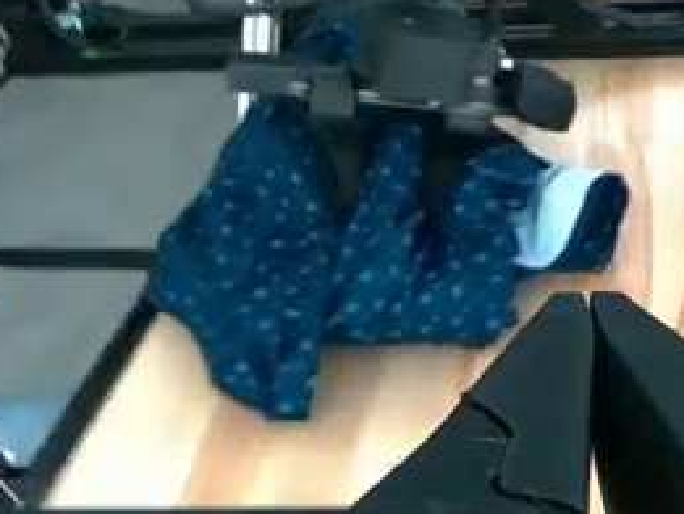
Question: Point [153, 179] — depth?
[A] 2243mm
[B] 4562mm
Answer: [A]

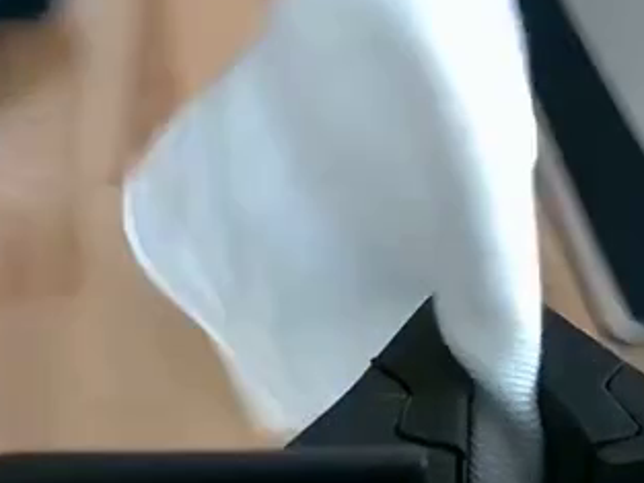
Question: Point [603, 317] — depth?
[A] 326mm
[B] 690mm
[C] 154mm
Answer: [A]

